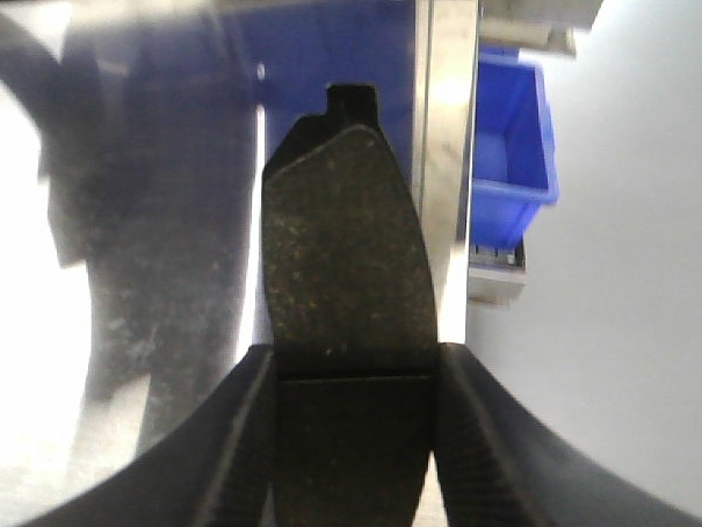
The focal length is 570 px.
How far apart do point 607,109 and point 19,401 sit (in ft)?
5.93

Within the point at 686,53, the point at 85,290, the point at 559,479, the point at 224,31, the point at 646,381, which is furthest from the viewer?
the point at 686,53

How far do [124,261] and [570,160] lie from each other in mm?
1508

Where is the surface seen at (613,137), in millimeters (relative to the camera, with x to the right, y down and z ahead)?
(775, -373, 1685)

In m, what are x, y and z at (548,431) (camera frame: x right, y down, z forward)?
(0.030, 0.026, 0.089)

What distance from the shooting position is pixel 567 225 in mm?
1498

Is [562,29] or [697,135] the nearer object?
[562,29]

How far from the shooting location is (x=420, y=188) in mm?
409

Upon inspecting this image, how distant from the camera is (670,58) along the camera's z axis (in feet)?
6.18

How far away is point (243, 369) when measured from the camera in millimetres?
113

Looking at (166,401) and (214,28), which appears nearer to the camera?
(166,401)

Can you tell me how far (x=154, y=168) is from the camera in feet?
1.45

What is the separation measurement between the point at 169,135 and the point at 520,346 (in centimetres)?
103.4

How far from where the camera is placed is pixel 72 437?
0.32m

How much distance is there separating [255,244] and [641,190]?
4.842 feet

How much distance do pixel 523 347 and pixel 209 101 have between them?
3.330ft

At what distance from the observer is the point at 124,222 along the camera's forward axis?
1.349 feet

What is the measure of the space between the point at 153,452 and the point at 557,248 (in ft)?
4.87

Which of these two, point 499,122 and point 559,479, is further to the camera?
point 499,122

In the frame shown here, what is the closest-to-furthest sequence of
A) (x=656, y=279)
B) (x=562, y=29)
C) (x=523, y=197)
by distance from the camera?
(x=562, y=29) → (x=523, y=197) → (x=656, y=279)

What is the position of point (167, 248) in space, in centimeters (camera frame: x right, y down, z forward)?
(-12.6, -1.0, 39.5)

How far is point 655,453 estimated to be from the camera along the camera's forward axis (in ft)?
3.86

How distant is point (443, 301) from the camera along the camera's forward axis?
0.35 m
